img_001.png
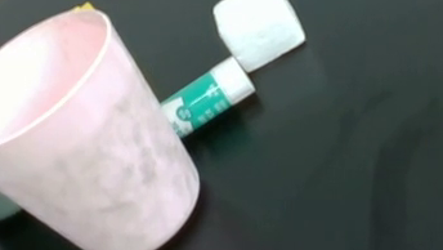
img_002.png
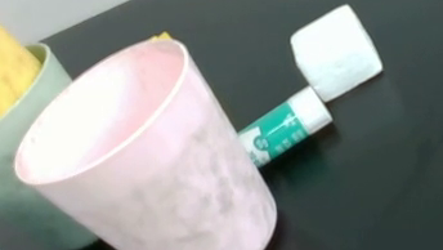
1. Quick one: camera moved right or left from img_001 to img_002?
left
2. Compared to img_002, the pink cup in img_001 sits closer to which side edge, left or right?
left
